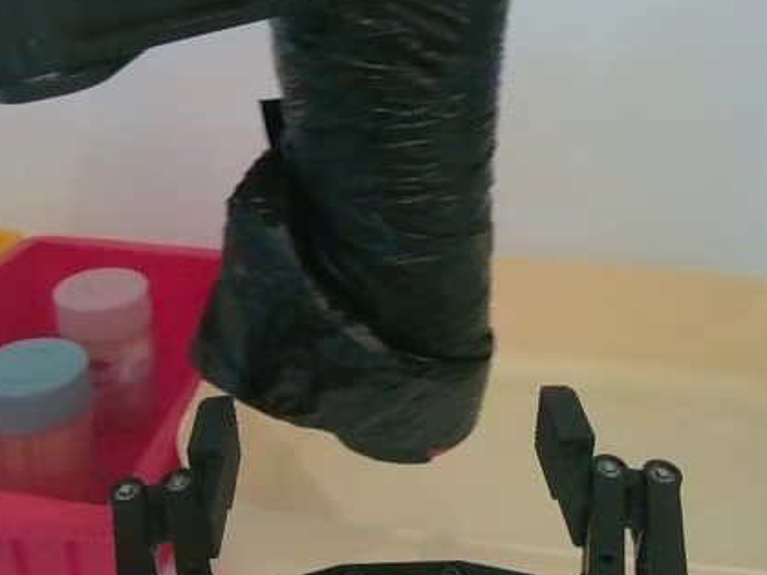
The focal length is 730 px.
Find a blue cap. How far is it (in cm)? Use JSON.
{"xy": [30, 387], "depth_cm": 30.9}
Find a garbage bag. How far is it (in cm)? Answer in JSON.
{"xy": [346, 325], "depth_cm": 16.0}
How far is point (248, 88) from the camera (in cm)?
51.5
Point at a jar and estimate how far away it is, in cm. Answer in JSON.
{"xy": [103, 304], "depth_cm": 38.0}
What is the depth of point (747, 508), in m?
0.379
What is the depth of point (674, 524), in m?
0.134
